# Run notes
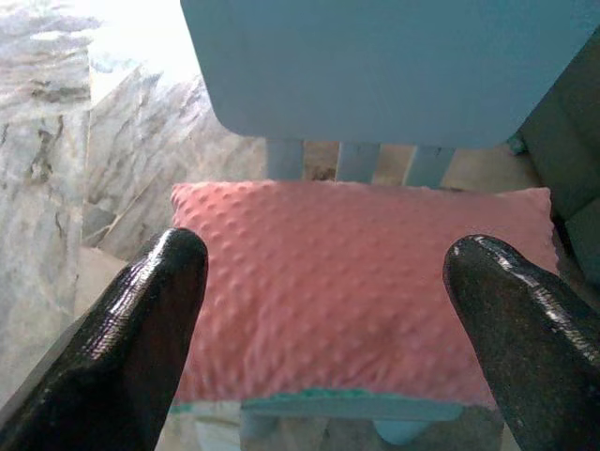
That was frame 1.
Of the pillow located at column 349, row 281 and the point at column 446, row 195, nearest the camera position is the pillow located at column 349, row 281.
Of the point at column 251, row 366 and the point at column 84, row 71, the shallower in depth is the point at column 251, row 366.
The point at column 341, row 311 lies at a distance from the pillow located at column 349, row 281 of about 2.7 centimeters.
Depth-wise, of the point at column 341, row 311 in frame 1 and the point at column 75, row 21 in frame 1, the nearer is the point at column 341, row 311 in frame 1.
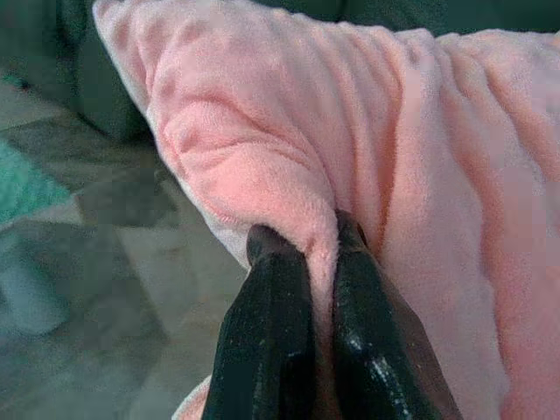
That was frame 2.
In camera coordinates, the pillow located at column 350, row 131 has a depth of 11.4 centimeters.
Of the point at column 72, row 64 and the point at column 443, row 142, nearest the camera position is the point at column 443, row 142.
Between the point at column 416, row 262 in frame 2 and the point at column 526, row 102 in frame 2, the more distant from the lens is the point at column 526, row 102 in frame 2.
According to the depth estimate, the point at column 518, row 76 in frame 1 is 34.5 centimeters from the camera.
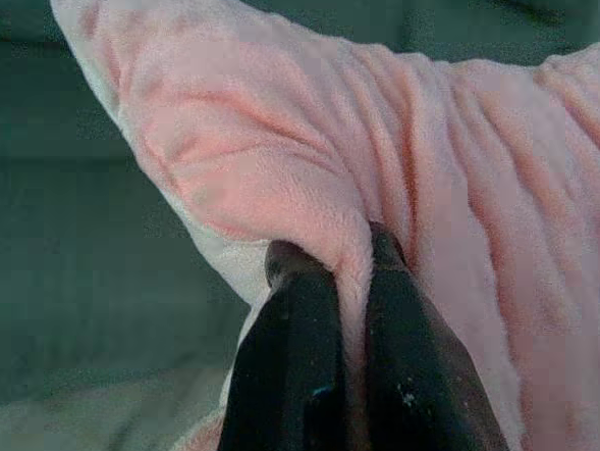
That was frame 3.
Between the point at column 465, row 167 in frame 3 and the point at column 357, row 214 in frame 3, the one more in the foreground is the point at column 357, row 214 in frame 3.
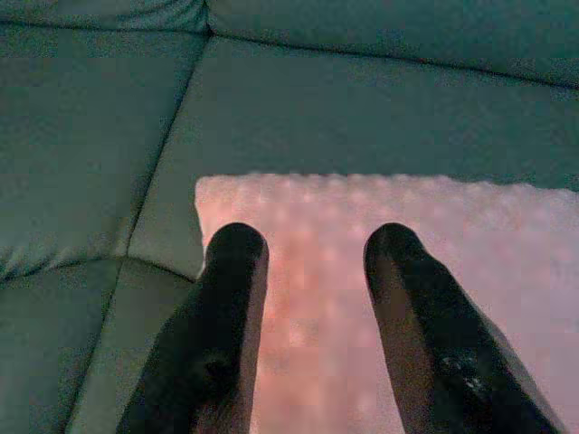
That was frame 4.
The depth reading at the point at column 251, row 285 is 7.4 centimeters.
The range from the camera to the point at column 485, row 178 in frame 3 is 12.2 centimeters.
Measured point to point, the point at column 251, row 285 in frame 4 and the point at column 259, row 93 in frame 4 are 31.9 centimeters apart.
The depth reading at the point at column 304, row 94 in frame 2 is 11.3 centimeters.
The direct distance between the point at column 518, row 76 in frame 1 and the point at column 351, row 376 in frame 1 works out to 30.7 centimeters.
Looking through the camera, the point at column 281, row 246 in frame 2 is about 7.5 centimeters away.
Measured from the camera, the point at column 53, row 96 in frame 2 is 97.2 centimeters away.
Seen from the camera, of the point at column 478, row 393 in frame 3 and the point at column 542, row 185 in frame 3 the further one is the point at column 542, row 185 in frame 3.
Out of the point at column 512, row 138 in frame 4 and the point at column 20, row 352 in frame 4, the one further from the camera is the point at column 512, row 138 in frame 4.
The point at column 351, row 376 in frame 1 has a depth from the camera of 33.0 centimeters.
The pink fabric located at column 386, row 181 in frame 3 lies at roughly 11.0 centimeters from the camera.
